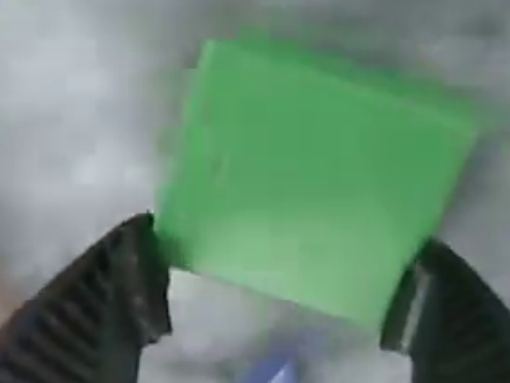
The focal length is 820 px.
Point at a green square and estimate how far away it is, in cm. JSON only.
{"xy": [319, 163], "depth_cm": 10.7}
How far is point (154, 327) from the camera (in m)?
0.11
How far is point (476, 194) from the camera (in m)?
0.12
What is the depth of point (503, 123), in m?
0.12
